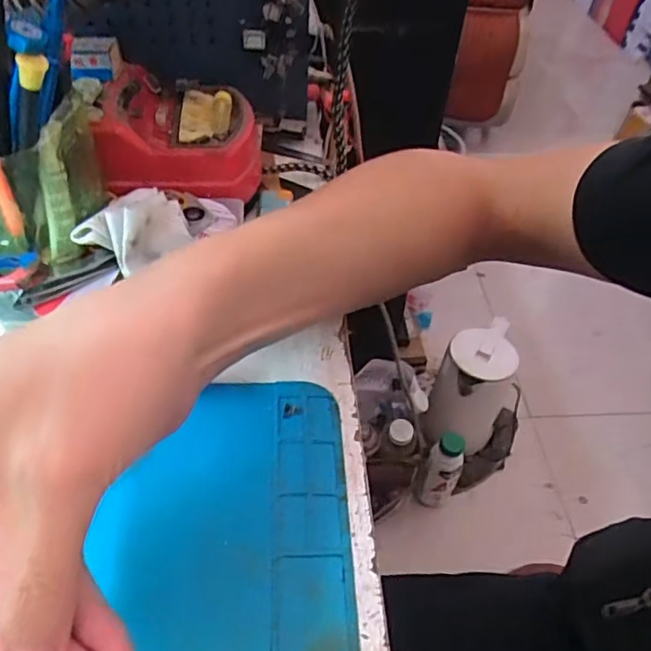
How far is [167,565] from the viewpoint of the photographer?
244mm

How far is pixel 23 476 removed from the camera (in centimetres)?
17.3

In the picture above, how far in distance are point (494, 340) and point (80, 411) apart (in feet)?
3.38

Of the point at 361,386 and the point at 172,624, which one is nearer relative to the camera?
the point at 172,624

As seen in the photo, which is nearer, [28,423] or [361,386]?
[28,423]

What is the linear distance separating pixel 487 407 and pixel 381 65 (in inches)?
30.40

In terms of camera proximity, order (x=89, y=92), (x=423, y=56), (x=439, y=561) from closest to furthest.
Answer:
(x=89, y=92)
(x=423, y=56)
(x=439, y=561)

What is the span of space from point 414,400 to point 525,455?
340 millimetres

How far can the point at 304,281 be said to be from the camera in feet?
0.92

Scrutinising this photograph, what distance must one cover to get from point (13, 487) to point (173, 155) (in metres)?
0.25

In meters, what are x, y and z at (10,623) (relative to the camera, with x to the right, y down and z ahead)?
(-0.087, 0.083, 0.167)

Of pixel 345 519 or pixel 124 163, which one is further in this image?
pixel 124 163

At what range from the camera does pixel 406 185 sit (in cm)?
33.1

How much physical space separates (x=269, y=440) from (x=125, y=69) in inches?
10.78

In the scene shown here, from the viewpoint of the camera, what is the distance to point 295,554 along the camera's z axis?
0.26 meters

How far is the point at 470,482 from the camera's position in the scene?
120.6 cm

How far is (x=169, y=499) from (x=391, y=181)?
7.75 inches

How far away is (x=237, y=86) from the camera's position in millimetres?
436

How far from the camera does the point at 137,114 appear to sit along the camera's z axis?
389 millimetres

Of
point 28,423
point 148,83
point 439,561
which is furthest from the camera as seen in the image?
point 439,561

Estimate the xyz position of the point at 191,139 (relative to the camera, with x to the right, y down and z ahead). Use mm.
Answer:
(-85, -117, 381)

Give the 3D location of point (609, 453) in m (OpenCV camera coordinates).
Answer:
(0.606, 0.272, 1.287)

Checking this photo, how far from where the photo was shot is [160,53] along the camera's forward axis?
42.0cm
